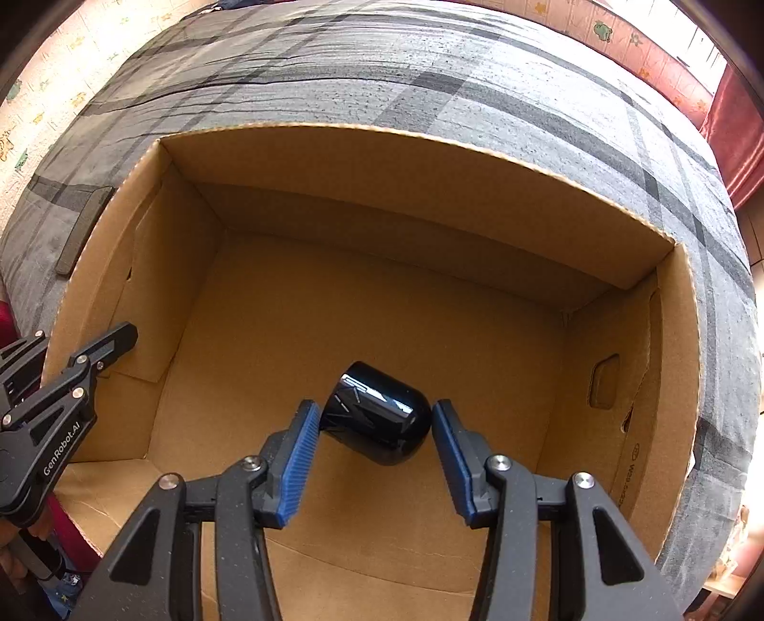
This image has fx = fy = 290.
The distance from the open cardboard box near (405,158) to the glossy black cup near (382,421) is one hundred five millimetres.
The physical width of the glossy black cup comes out to forty-three millimetres.
